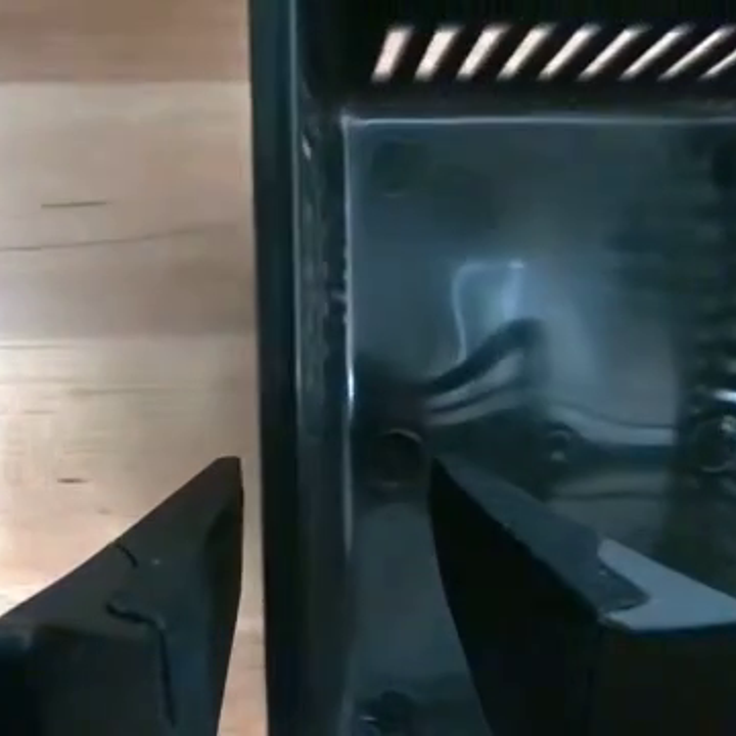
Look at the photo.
1. I want to know the distance between the gripper fingertips and the black basket at column 589, row 207. (Unit: centimetres) Format: JSON
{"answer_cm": 6.9}
